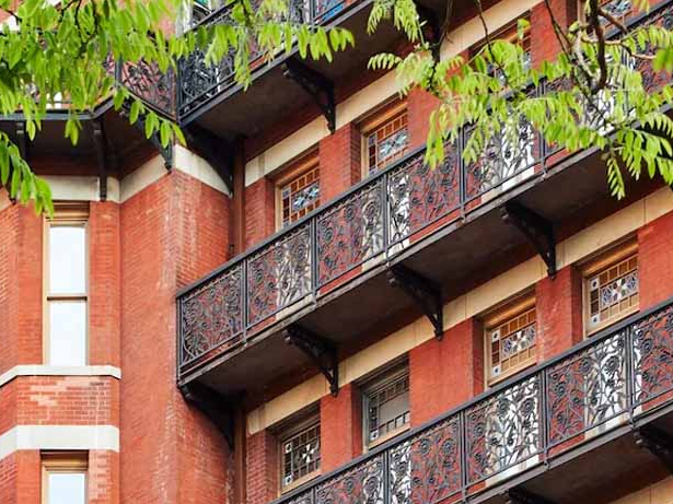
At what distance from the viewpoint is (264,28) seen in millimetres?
20933

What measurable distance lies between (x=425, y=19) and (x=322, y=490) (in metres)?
6.11

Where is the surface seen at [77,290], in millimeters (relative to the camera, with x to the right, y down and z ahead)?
(-3469, 513, 39944)

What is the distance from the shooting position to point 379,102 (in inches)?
1510

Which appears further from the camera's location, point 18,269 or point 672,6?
point 18,269

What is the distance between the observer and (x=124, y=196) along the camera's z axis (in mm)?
40127

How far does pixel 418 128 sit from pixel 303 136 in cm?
235

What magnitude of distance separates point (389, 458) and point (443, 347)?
1.87 metres

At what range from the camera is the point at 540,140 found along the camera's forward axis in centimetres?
3449

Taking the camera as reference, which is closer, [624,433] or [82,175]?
[624,433]

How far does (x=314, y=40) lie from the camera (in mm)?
21575

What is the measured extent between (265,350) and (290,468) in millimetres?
1707

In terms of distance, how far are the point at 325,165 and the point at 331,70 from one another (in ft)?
4.10

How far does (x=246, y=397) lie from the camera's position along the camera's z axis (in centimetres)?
3887

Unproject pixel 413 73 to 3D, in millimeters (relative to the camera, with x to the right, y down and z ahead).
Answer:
(572, -1334, 22424)

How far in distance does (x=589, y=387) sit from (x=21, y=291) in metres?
9.74

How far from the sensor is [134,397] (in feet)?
127

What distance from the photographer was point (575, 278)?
115 ft

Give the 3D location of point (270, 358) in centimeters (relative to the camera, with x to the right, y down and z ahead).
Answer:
(-83, 135, 3794)

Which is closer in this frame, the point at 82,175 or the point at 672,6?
the point at 672,6

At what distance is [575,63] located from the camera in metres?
19.9
